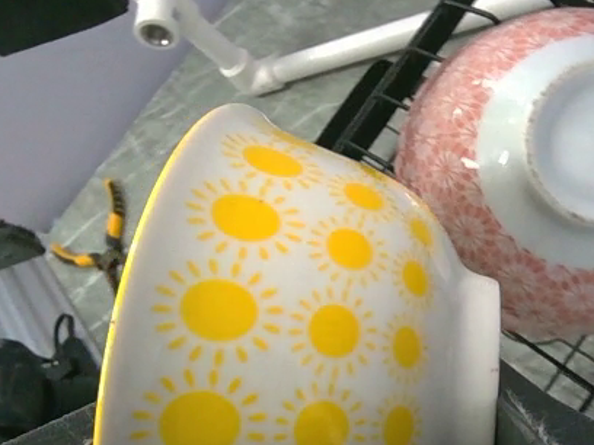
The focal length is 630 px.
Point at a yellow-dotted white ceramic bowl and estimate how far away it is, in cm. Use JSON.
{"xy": [287, 384], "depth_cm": 8.6}
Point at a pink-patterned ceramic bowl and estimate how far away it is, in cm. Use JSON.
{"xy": [580, 182], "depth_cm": 17.7}
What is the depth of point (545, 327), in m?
0.212
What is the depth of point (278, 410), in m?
0.084
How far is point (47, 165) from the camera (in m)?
0.752
